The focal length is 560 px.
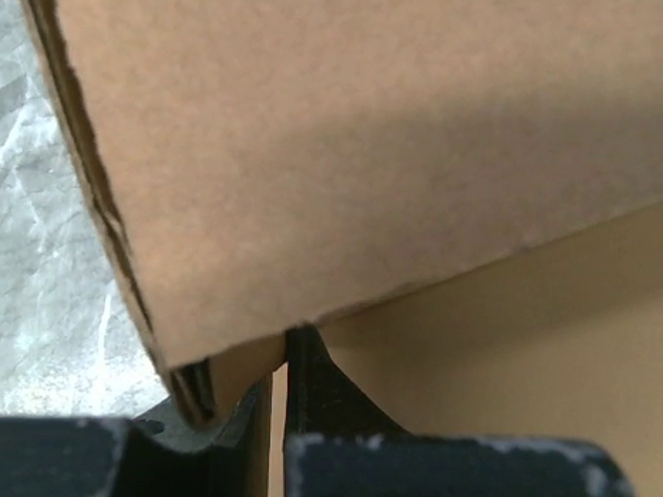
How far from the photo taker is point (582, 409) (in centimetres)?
23.3

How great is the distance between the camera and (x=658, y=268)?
0.797 feet

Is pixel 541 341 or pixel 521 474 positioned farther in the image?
pixel 541 341

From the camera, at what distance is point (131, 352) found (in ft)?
0.727

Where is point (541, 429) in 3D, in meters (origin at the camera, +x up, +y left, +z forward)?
(-0.074, -0.086, 0.229)

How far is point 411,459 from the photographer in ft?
0.108

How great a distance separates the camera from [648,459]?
231 millimetres

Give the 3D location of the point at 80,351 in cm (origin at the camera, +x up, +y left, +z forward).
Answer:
(-4.1, 10.2, 22.0)

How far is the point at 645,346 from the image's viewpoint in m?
0.240

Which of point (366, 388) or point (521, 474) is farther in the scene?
point (366, 388)

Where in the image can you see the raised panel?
[424,116]

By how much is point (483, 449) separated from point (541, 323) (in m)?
0.221

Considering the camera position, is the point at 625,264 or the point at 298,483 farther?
the point at 625,264

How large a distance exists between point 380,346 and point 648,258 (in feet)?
0.401

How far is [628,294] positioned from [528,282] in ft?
0.143

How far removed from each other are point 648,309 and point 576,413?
2.16 inches

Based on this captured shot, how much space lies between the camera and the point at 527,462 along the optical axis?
0.108 feet

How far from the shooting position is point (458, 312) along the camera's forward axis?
9.22 inches
